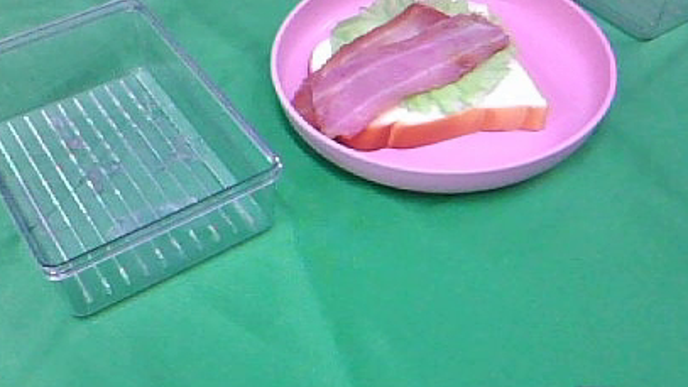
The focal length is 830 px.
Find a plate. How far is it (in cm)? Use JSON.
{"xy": [563, 49], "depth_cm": 54.6}
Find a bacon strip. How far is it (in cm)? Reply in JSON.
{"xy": [350, 93], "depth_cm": 50.2}
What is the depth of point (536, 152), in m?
0.495
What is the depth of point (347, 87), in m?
0.506
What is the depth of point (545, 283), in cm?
44.3
